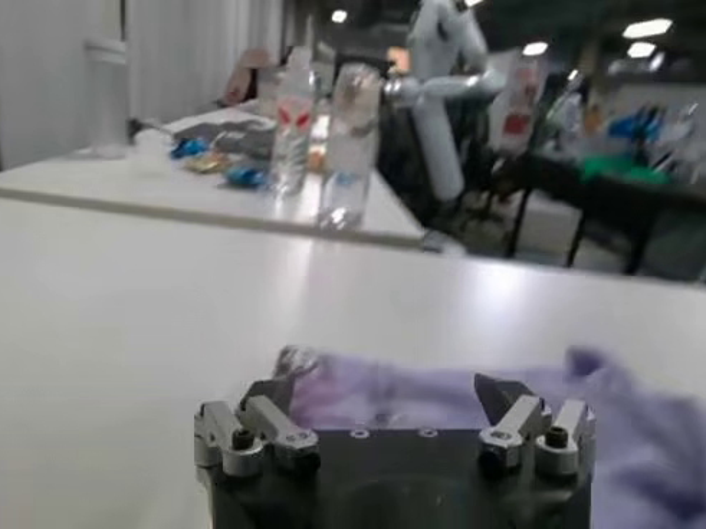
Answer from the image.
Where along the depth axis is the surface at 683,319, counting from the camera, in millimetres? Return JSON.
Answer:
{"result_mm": 539}
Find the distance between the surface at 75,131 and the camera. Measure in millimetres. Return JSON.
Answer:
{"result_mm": 2353}
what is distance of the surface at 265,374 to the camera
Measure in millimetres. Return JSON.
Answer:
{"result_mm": 314}
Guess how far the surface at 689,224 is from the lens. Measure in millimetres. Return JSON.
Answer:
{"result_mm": 2397}
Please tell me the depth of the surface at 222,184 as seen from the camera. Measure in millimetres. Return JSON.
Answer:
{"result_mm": 795}
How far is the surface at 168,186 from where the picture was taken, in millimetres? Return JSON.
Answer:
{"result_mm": 745}
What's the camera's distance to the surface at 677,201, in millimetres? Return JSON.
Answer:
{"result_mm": 2109}
